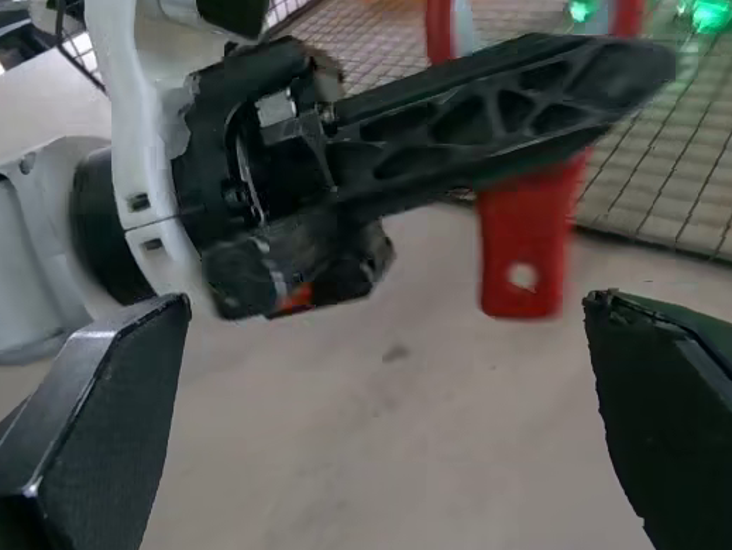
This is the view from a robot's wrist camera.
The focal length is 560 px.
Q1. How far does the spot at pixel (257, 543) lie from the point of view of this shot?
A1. 15.8 cm.

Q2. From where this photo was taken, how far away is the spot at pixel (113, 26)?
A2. 11.5 cm.

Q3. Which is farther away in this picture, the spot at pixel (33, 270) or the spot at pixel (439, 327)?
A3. The spot at pixel (439, 327).

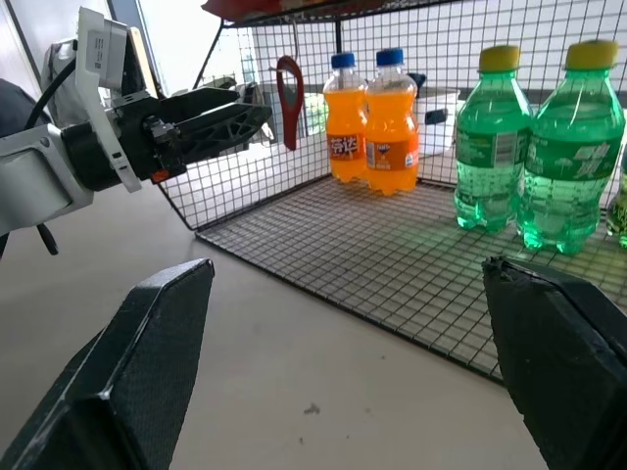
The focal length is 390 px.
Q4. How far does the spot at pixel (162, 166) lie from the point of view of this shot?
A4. 27.5 cm.

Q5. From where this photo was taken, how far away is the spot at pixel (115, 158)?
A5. 25.4 cm.

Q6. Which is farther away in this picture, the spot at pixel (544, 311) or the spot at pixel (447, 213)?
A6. The spot at pixel (447, 213).

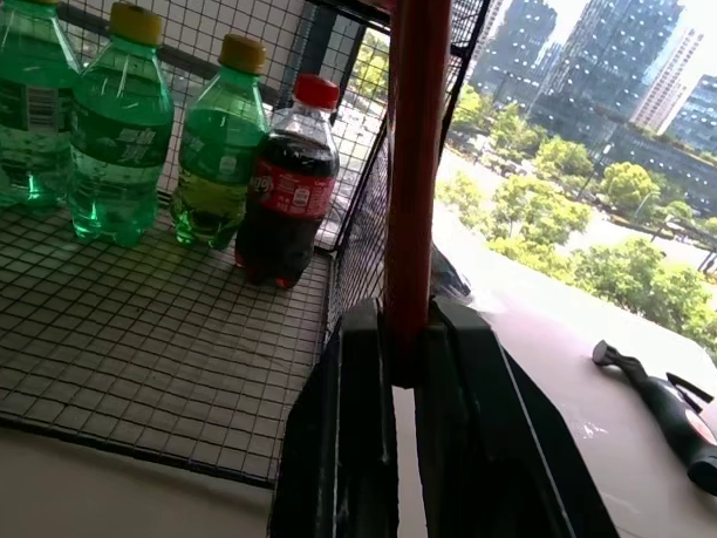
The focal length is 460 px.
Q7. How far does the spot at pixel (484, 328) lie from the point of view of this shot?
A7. 7.9 cm.

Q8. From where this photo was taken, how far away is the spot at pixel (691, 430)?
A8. 39.0 cm.

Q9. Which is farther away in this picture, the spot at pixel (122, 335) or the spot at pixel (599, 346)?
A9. The spot at pixel (599, 346).

